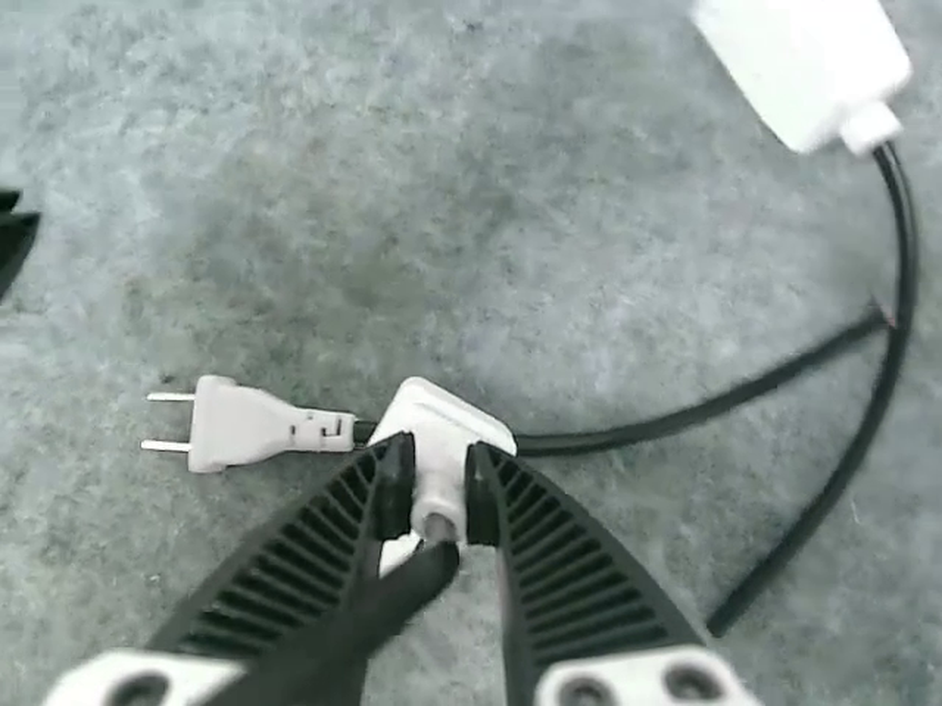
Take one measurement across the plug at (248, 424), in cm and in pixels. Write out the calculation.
Actual size ≈ 1.8 cm
Edge pixels: (248, 387), (248, 464)
Size in pixels = 464 − 387 = 77 px
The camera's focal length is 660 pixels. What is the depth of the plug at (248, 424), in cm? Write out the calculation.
Depth = focal length × actual size ÷ size in pixels = 660 × 1.8 ÷ 77 = 15.4 cm
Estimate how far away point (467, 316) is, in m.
0.166
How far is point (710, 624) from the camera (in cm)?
15.3
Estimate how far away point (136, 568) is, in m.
0.164
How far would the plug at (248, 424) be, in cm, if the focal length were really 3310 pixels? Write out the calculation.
Depth = focal length × actual size ÷ size in pixels = 3310 × 1.8 ÷ 77 = 77.4 cm
